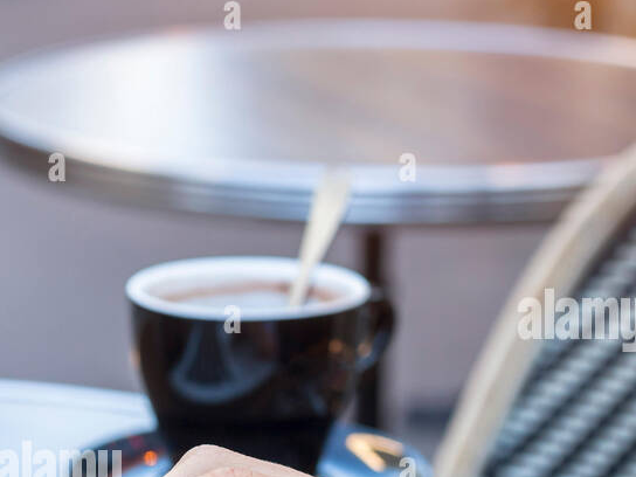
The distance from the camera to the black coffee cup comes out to 758 mm.
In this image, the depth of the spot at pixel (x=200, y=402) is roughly 777 mm.
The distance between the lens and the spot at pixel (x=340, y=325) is 767 mm.
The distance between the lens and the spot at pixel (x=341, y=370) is 776 mm.
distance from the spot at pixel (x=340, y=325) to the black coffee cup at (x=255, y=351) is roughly 33 mm
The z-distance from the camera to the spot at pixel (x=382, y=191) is 1125 mm.
